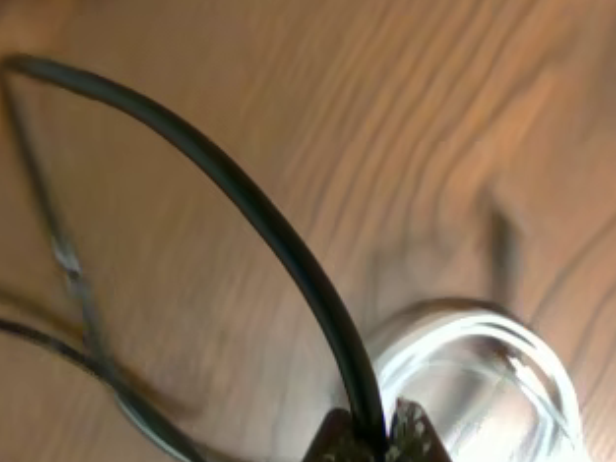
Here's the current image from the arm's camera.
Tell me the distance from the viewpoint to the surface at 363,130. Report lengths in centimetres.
about 26.5 centimetres
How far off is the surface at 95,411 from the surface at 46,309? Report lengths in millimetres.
about 44 millimetres
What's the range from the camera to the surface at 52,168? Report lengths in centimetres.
about 24.8 centimetres
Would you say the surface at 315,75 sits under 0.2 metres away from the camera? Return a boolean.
false
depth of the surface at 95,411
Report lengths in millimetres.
about 255 millimetres
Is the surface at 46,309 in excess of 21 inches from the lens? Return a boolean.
false
